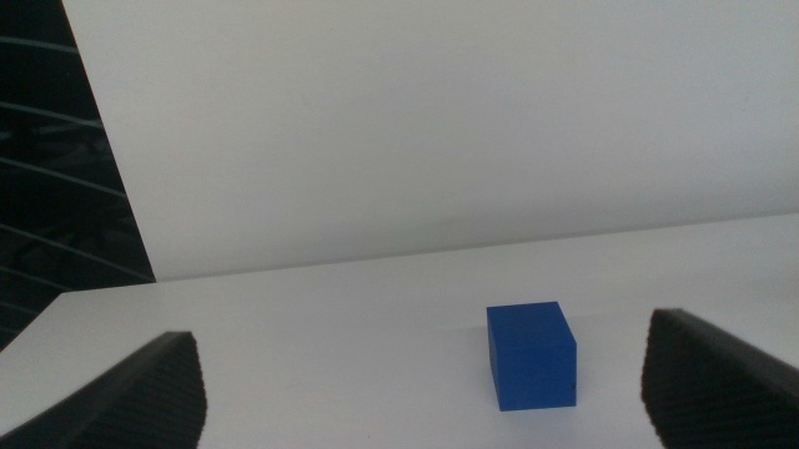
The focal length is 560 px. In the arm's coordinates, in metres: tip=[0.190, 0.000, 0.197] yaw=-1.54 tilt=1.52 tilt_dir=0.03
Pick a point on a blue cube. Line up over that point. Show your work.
Blue cube: pixel (531, 338)
Going straight down, the gripper lands: below the picture
Error right in the picture ≈ 0.068 m
Error up in the picture ≈ 0.199 m
Picture right, in the arm's axes = (cos(yaw), sin(yaw)) = (cos(-1.54), sin(-1.54)) = (0.031, -1.000)
Picture up, in the arm's axes = (-sin(yaw), cos(yaw)) = (1.000, 0.031)
Move = error right · picture right + error up · picture up = 0.068 · (0.031, -1.000) + 0.199 · (1.000, 0.031) = (0.201, -0.062) m
Goal = tip + move = (0.190, 0.000) + (0.201, -0.062) = (0.391, -0.062) m
Distance to move = √(0.201² + (-0.062)²) = 0.210 m
Already lined up (within 0.02 m)? 0.210 ≥ 0.02, so no
